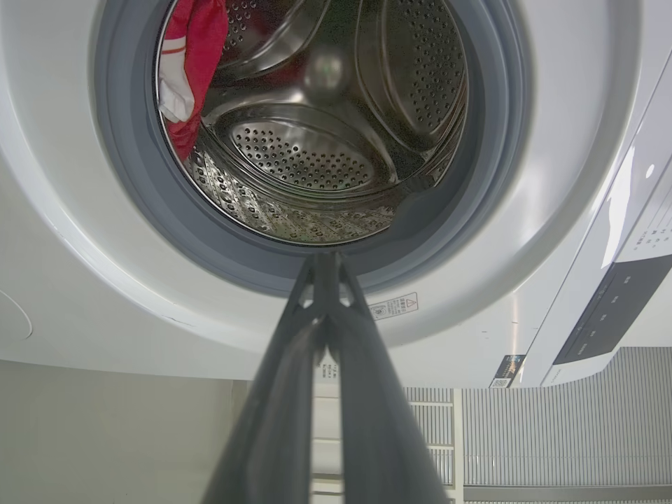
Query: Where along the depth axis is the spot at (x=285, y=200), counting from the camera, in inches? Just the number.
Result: 29
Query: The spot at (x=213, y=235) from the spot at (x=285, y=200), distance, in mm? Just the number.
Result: 373
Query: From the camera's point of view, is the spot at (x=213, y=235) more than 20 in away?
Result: No.
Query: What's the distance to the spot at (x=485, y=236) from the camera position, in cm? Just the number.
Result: 33
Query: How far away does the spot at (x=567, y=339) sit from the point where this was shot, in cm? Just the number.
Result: 39
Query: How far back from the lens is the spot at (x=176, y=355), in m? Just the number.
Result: 0.43
